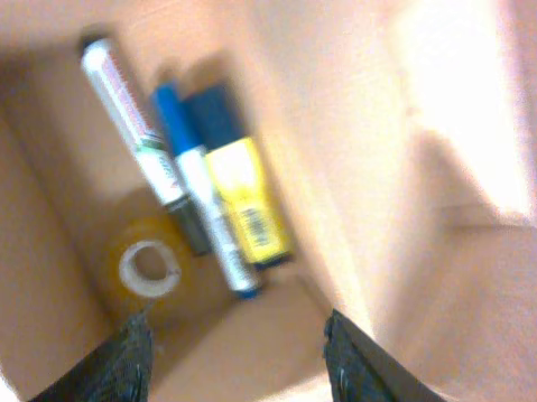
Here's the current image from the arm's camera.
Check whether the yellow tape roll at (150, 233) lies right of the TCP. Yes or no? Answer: No.
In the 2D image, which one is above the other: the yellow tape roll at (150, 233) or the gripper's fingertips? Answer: In the 2D image, the yellow tape roll at (150, 233) is above the gripper's fingertips.
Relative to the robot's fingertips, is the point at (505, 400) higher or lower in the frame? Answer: In the frame, the point at (505, 400) appears lower than the robot's fingertips.
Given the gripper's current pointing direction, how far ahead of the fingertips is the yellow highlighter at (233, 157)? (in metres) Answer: About 0.131 metres along the axis.
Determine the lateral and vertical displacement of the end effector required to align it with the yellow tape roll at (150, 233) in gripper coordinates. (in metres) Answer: Move 0.056 metres to the left and 0.039 metres down.
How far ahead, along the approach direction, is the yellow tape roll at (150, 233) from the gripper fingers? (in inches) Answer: Roughly 4.7 inches ahead of the tips.
